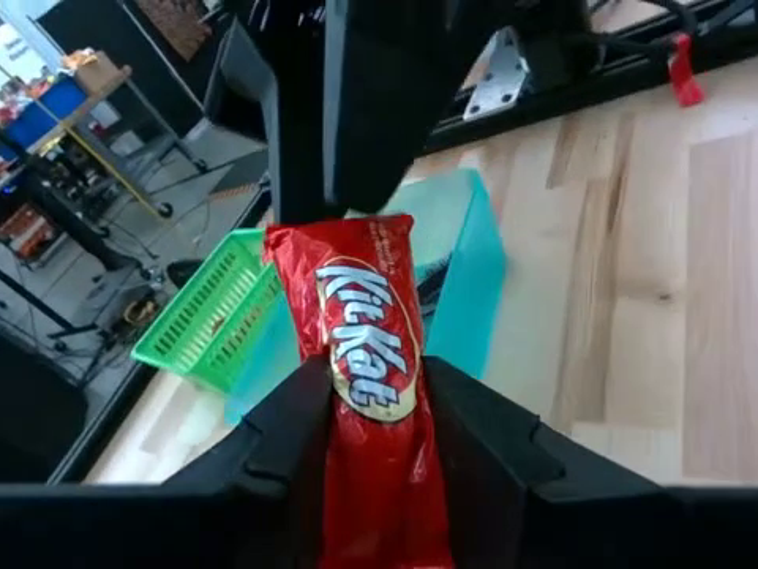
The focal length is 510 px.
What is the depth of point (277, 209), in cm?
13.3
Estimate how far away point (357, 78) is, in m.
0.099
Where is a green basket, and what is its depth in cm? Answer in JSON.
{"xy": [210, 354], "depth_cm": 37.6}
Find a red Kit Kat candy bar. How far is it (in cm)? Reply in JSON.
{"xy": [345, 261], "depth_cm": 10.8}
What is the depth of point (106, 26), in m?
4.551
